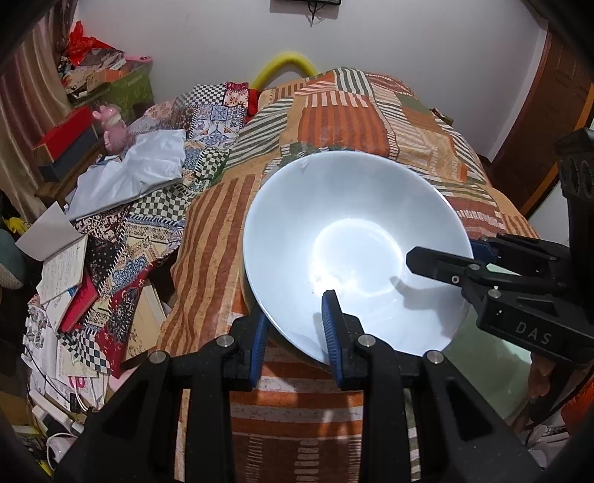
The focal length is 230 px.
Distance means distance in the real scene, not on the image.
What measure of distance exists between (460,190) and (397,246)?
27.5 cm

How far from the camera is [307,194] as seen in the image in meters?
0.16

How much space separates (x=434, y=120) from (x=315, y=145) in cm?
43.3

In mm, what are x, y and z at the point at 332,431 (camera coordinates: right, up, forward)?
(26, -142, 124)

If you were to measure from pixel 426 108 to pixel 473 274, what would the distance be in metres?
0.70

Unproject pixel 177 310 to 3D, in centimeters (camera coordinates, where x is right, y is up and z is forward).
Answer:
(-13.8, -8.1, 22.8)

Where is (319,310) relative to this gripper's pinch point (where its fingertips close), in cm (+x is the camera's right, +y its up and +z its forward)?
(1.4, -0.9, 0.7)

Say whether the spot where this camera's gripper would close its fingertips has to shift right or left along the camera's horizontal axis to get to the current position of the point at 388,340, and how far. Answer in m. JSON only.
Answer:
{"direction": "right", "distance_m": 0.057}

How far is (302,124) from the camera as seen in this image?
38.9cm

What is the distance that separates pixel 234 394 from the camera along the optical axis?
137 millimetres

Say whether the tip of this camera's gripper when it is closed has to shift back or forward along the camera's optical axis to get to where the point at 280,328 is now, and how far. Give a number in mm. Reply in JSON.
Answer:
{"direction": "back", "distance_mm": 32}

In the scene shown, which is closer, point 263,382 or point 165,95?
point 263,382

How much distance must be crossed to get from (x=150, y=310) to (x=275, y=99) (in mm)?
729

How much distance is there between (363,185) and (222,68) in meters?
1.58

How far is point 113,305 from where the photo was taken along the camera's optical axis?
0.958ft

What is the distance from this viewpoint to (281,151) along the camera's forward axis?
1.197ft

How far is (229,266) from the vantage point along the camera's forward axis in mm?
202

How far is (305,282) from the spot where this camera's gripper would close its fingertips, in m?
0.02

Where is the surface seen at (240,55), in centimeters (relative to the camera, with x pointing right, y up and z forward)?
(-37.3, 119.7, 109.2)

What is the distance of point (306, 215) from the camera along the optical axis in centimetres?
16.3

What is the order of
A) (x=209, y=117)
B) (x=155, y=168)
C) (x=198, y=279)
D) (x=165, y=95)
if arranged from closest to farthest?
(x=198, y=279), (x=155, y=168), (x=209, y=117), (x=165, y=95)

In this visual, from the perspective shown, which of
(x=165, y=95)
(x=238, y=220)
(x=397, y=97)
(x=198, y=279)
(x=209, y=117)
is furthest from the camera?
(x=165, y=95)

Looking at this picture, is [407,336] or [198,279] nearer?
[407,336]

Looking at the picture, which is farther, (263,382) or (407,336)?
(263,382)

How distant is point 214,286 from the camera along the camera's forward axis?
189 mm

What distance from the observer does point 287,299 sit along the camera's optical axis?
4.92 inches

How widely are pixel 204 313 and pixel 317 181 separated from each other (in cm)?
14.0
